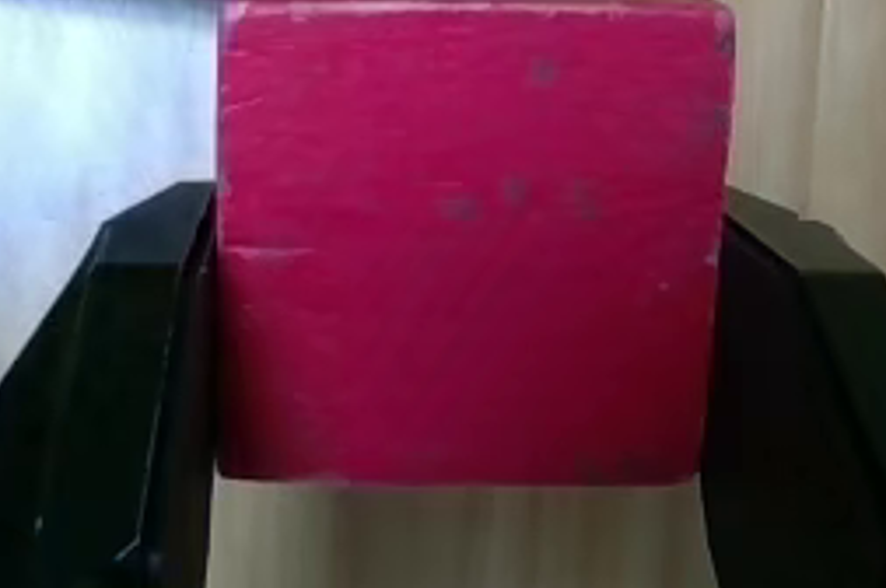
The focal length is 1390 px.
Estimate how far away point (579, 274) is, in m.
0.112
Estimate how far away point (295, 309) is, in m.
0.112
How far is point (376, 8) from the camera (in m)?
0.107
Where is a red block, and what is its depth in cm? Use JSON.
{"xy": [471, 148], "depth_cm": 10.9}
